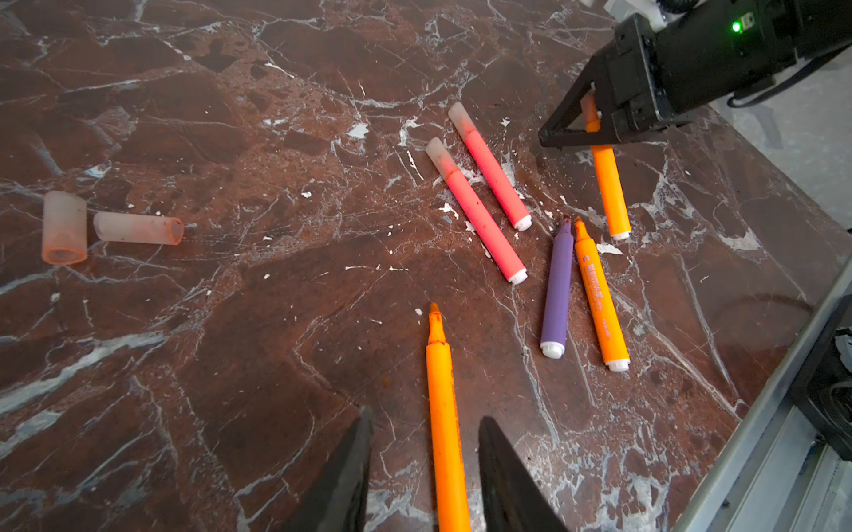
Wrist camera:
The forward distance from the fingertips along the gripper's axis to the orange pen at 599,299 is 5.1 in.
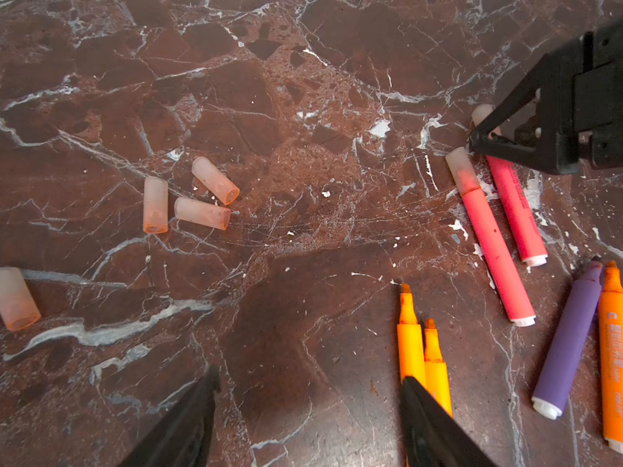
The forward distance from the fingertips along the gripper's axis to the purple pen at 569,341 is 2.9 in.
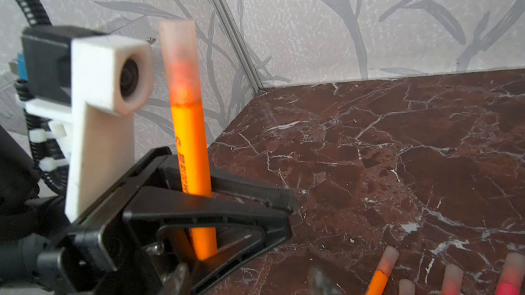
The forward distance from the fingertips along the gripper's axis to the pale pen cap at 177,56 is 2.0 in.
